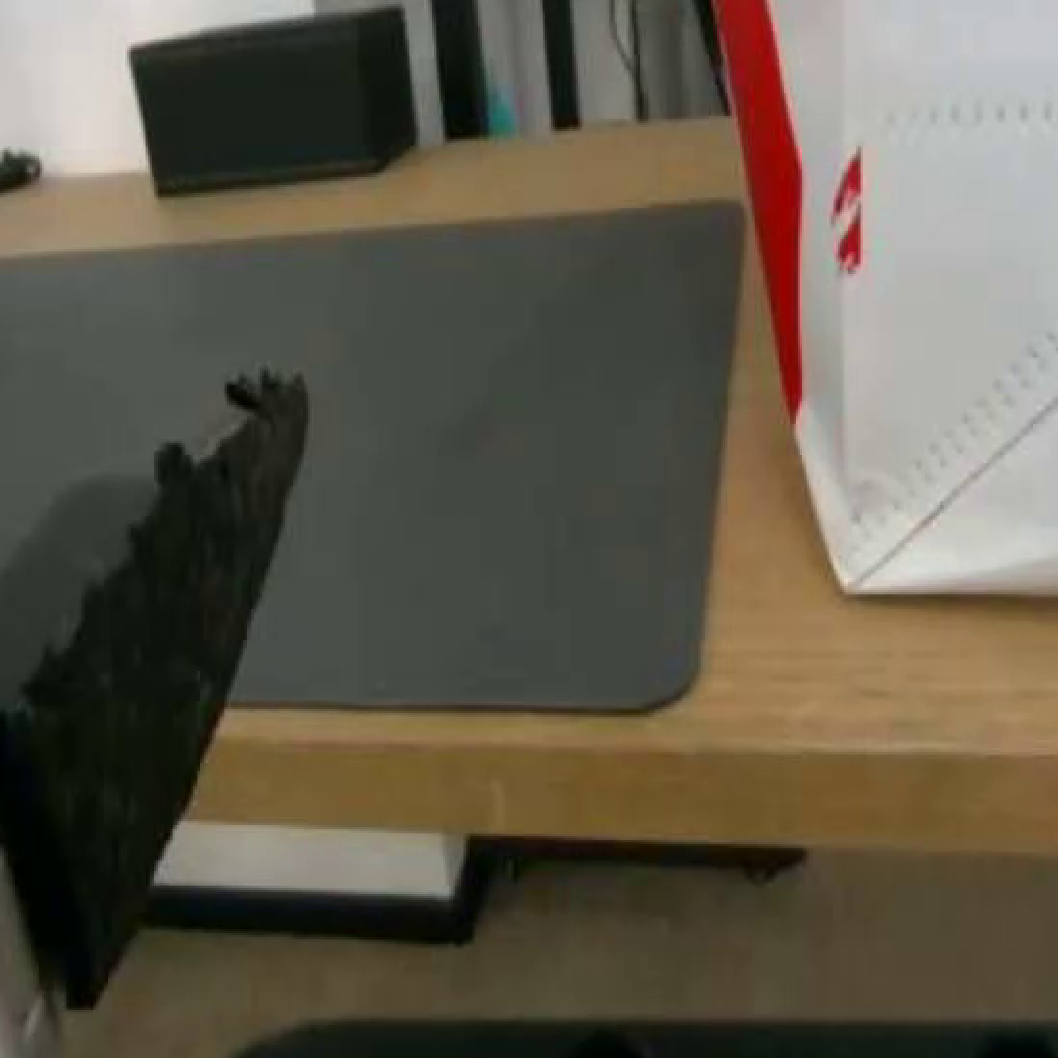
Q: What would the black tissue box @ column 305, row 97 measure tip to tip?
A: 224 mm
Q: I want to know how far the black tissue box @ column 305, row 97 is from the camera.
A: 778 mm
